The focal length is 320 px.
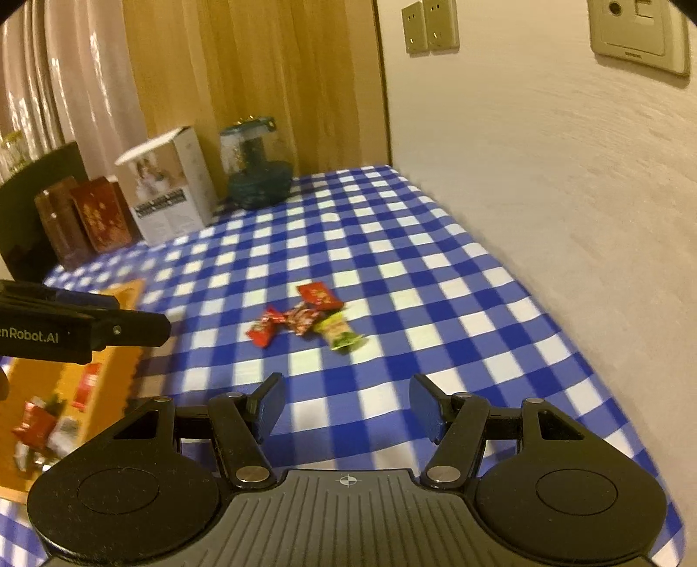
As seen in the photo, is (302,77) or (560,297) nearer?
(560,297)

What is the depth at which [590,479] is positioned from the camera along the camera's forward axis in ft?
0.147

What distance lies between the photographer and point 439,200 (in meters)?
0.501

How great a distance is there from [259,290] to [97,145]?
154.8 centimetres

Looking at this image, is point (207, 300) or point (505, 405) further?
point (207, 300)

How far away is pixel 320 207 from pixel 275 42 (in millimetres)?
360

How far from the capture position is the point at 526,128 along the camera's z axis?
24.6 cm

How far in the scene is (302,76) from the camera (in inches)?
20.85

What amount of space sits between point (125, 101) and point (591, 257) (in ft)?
5.669

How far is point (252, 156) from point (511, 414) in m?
0.551

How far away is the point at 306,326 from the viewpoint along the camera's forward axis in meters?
0.305

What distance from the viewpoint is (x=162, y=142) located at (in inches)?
17.17

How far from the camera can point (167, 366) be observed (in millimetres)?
301

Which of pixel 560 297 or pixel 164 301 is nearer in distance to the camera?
pixel 560 297

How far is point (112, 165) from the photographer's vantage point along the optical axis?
47.07 inches

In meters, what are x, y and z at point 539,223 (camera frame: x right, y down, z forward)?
(0.189, -0.077, 0.275)

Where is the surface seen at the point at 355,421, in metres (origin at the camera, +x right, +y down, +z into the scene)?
(0.006, 0.090, 0.234)

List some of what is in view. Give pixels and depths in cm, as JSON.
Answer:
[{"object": "dark red box", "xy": [103, 214], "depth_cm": 50.2}]
